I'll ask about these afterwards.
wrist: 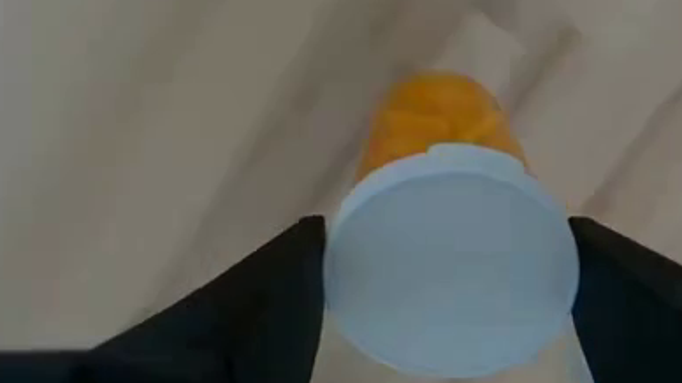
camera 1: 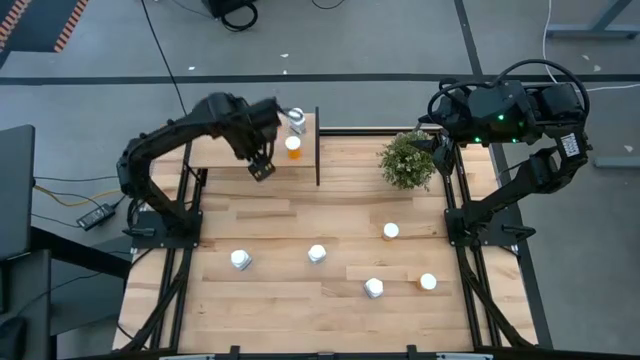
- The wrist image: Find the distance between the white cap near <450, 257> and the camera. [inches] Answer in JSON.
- {"answer_in": 3.7}
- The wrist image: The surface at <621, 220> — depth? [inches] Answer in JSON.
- {"answer_in": 13.8}
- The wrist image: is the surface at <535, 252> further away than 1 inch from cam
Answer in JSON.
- {"answer": true}
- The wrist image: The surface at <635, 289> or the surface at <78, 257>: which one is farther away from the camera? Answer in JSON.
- {"answer": "surface at <78, 257>"}
